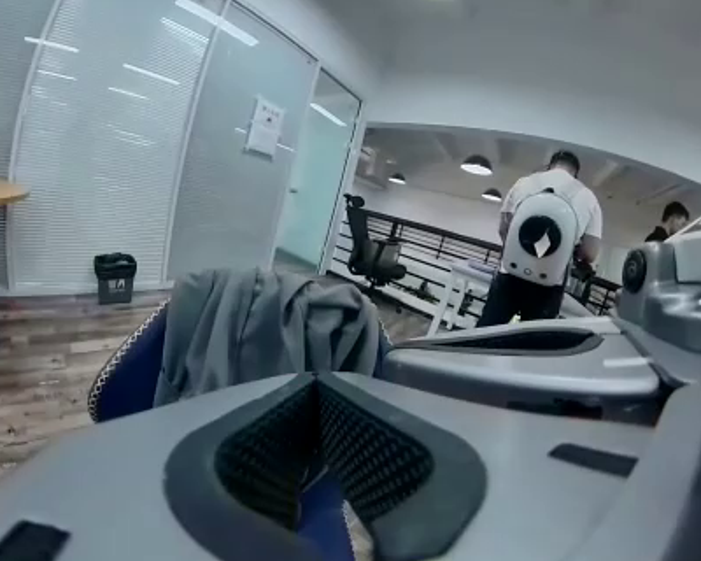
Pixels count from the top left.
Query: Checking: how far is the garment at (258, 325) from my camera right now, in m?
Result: 0.31 meters.
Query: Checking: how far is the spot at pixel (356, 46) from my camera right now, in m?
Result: 2.42 meters.
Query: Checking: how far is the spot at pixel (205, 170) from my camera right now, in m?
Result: 1.71 meters.
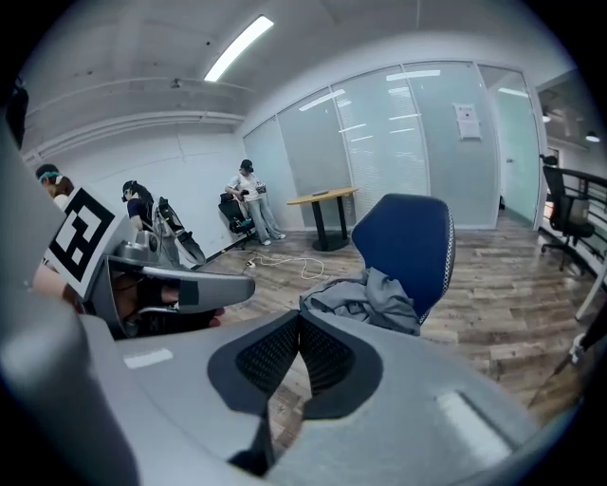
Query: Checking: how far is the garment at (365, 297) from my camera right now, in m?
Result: 0.46 meters.
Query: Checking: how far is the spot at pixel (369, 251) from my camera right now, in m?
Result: 0.59 meters.
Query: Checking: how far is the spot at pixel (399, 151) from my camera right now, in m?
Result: 1.50 meters.
